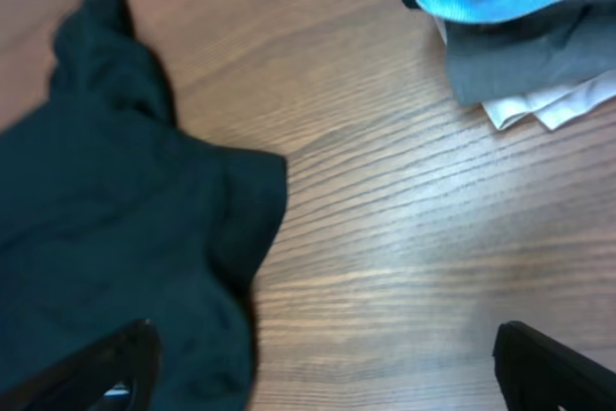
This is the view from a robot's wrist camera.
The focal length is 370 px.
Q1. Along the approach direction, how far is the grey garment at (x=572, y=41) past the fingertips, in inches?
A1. approx. 5.3in

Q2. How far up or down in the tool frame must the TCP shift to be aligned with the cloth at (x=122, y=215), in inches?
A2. down 4.3in

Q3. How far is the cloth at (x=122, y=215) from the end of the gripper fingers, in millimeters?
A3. approx. 388mm

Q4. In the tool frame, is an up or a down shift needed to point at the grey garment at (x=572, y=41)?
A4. up

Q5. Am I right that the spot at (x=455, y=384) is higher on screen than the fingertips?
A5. no

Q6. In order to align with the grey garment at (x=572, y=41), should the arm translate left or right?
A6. right

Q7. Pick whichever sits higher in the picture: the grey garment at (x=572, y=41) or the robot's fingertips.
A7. the grey garment at (x=572, y=41)

